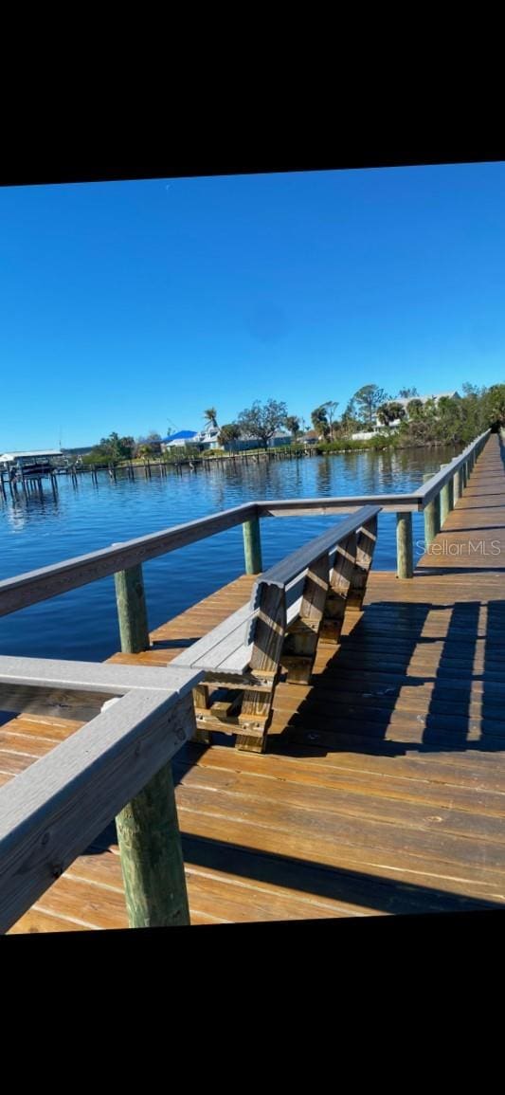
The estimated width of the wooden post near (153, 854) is 0.21 m.
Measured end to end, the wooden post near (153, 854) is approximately 0.79 m.
